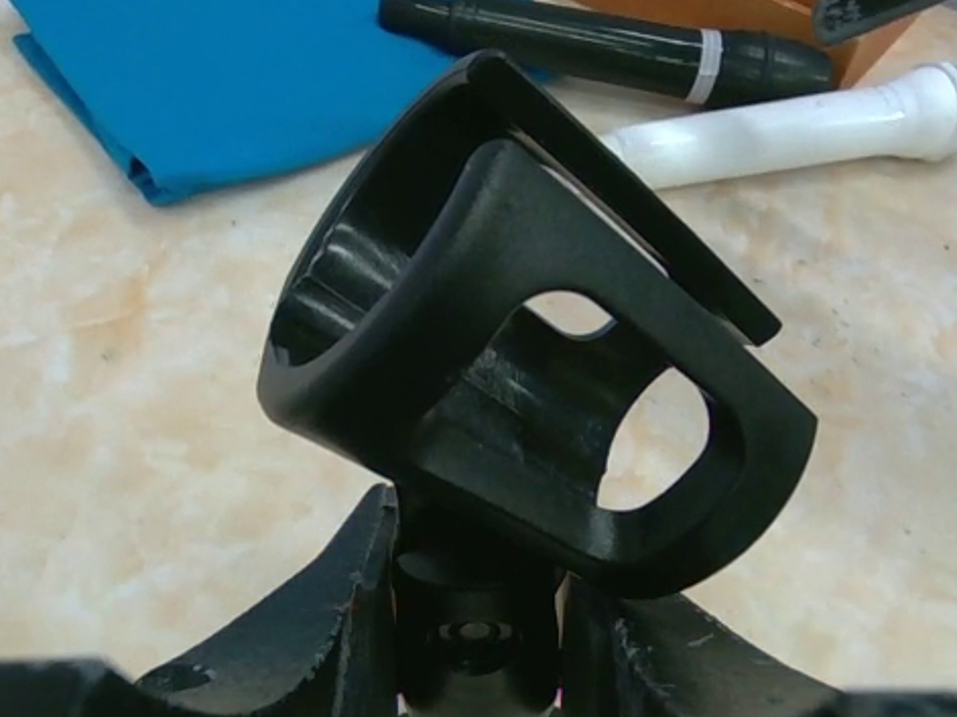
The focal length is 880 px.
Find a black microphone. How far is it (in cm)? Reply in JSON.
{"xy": [718, 68], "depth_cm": 44.4}
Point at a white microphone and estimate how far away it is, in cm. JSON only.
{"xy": [921, 116], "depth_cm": 43.5}
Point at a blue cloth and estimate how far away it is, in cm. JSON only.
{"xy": [208, 45], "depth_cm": 43.1}
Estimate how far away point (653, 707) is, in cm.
6.9
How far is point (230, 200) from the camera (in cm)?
39.8
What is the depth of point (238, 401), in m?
0.329
